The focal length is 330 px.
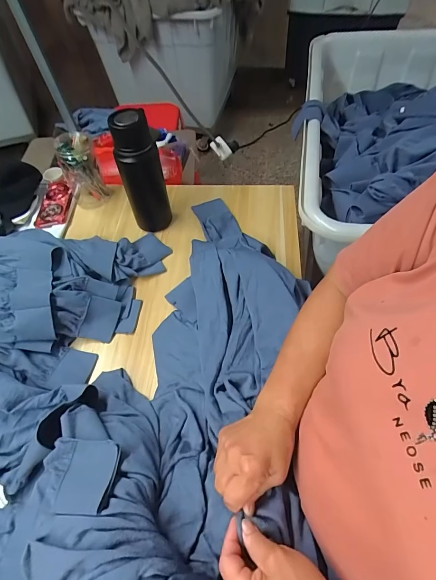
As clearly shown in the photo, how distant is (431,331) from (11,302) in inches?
22.96

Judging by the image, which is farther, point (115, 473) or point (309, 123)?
point (309, 123)

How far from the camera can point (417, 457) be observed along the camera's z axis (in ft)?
0.698

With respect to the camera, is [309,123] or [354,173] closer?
[354,173]

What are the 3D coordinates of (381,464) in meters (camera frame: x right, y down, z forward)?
(0.117, 0.126, 0.234)

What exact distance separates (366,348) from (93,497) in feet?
1.108

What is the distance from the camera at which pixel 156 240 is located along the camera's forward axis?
0.723 metres

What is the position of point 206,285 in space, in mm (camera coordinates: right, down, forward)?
(-21, -9, 603)

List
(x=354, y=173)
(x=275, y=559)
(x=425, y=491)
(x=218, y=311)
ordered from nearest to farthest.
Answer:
1. (x=425, y=491)
2. (x=275, y=559)
3. (x=218, y=311)
4. (x=354, y=173)

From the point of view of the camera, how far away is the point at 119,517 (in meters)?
0.358

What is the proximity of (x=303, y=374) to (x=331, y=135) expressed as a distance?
701 millimetres

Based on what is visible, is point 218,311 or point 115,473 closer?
point 115,473

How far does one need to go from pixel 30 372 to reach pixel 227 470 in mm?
371

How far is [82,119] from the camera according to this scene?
112.0 centimetres

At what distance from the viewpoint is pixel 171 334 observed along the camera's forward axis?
0.590 metres

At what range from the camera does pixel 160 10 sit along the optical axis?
4.726 ft

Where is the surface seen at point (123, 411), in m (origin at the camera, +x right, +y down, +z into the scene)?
(-0.141, 0.181, 0.489)

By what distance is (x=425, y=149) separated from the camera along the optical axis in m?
0.659

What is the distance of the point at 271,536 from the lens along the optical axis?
1.047 feet

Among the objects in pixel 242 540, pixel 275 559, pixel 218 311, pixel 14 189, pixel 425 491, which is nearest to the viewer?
pixel 425 491

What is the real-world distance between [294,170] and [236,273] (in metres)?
1.544

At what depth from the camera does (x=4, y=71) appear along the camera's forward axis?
164.4 cm

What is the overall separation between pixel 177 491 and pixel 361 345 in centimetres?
30.2
